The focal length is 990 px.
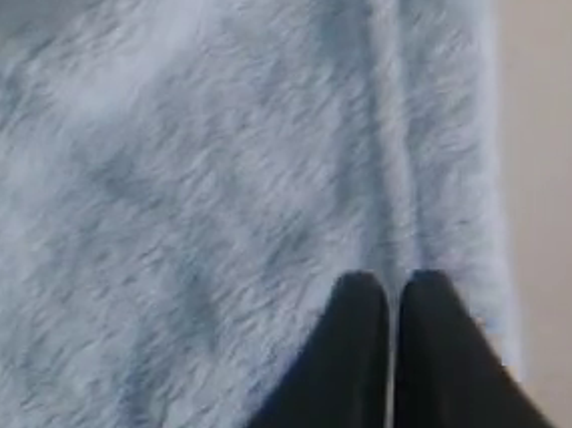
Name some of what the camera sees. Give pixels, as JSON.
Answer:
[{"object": "towel", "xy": [127, 45]}]

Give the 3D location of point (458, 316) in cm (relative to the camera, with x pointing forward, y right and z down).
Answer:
(10.5, 1.8, 1.1)

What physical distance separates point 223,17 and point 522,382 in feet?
0.302

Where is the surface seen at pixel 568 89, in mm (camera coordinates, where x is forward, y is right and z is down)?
(188, 55, -24)

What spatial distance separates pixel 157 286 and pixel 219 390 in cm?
2.2

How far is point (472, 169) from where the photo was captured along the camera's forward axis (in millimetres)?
188

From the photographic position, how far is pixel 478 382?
9.1 cm

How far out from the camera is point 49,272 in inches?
7.50

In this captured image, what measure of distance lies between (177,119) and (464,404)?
11.1cm

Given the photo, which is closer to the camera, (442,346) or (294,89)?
(442,346)

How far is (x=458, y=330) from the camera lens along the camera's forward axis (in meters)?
0.101

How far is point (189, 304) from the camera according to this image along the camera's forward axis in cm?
18.9

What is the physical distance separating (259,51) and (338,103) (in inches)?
0.70

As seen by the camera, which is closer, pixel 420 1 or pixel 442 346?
pixel 442 346

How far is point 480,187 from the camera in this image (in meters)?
0.189

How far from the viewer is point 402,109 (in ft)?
0.606

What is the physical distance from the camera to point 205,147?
188mm
